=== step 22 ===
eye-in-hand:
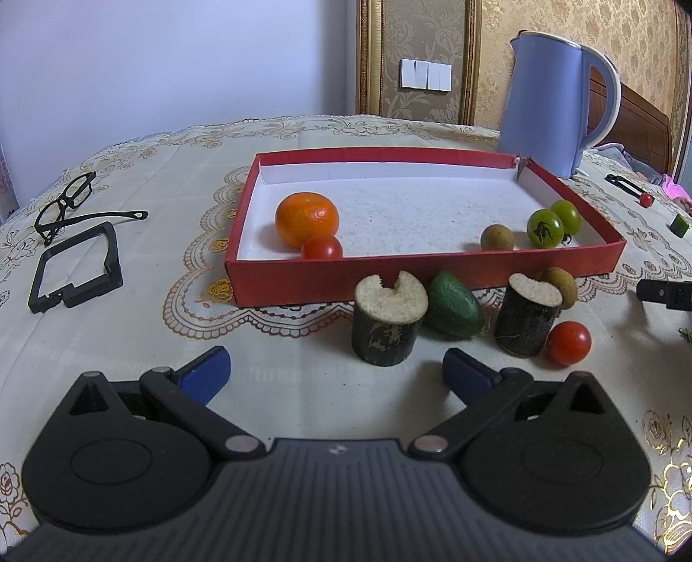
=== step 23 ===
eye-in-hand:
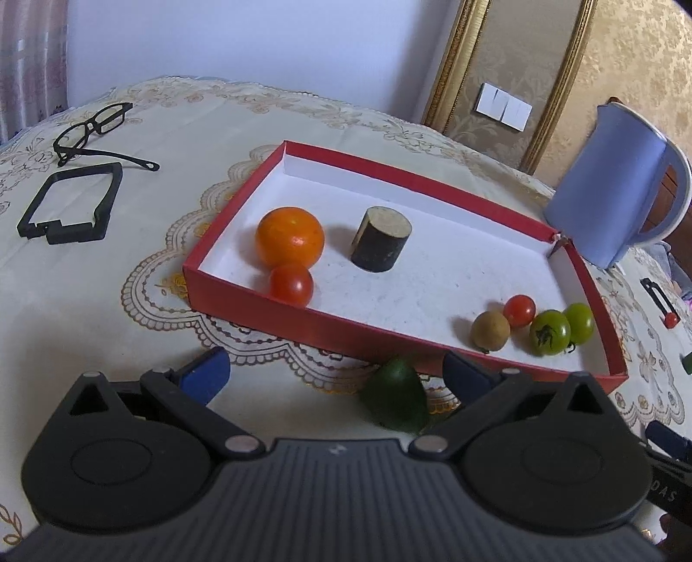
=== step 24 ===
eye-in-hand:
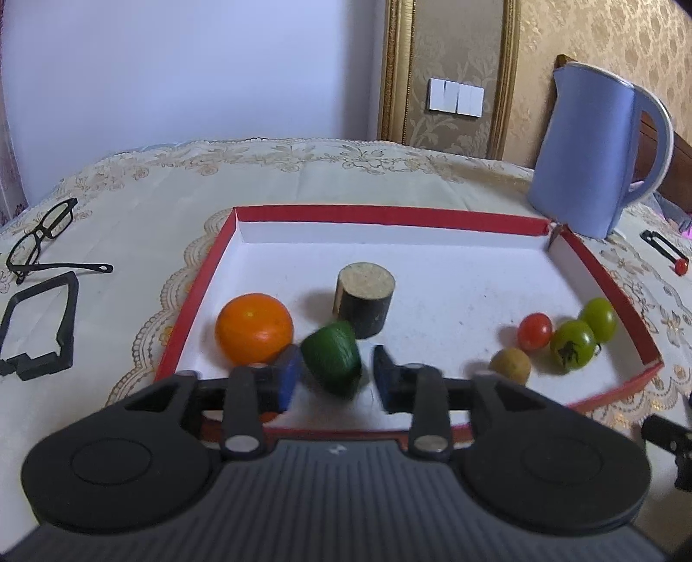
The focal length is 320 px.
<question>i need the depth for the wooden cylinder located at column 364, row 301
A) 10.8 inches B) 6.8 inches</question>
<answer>B</answer>
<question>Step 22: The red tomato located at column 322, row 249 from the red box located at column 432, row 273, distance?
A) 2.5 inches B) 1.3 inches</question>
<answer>A</answer>
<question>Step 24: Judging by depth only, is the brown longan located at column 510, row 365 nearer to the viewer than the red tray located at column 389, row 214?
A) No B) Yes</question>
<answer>B</answer>
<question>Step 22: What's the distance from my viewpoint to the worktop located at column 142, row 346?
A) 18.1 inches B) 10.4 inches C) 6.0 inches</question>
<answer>C</answer>
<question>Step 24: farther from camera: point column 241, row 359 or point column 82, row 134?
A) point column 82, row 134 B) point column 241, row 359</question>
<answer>A</answer>
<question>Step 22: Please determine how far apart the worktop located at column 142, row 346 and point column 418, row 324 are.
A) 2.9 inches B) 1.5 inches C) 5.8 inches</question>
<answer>C</answer>
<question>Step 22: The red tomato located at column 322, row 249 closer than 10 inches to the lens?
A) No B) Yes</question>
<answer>B</answer>
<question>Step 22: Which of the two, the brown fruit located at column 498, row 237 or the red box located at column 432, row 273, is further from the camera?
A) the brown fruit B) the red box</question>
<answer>A</answer>
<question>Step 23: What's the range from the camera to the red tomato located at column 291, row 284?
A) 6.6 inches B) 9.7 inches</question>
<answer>A</answer>
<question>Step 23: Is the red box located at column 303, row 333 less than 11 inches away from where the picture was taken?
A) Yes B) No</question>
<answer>A</answer>
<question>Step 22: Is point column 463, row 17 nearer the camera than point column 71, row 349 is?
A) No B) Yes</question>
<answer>A</answer>
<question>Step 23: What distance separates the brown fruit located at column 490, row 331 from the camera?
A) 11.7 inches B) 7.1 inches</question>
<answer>B</answer>
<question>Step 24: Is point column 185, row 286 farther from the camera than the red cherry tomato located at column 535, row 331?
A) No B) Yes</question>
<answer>B</answer>
